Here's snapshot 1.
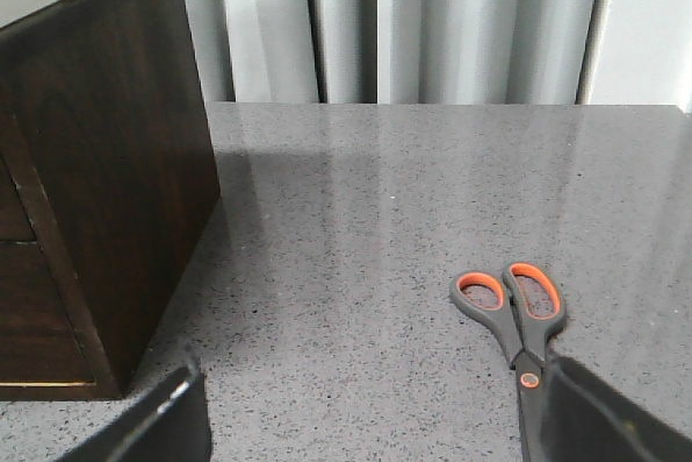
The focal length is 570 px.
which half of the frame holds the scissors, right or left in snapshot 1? Right
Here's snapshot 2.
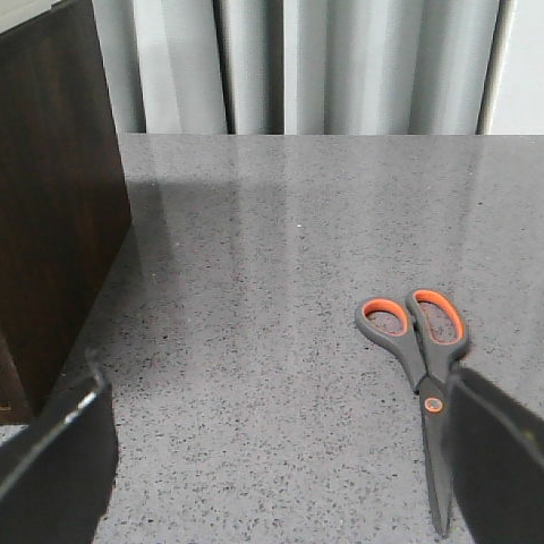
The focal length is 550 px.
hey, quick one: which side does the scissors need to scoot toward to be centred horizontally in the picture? Left
